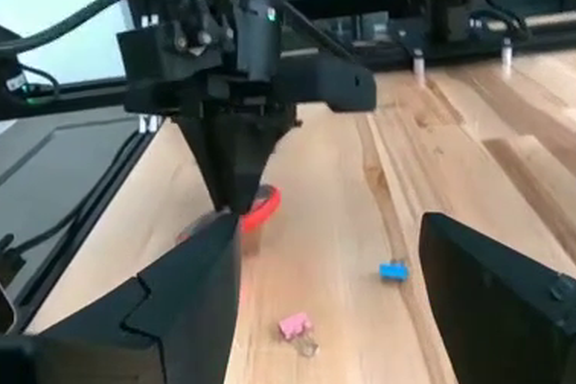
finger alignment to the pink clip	Left: 0.9 centimetres, down: 12.1 centimetres.
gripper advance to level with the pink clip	11.3 centimetres.
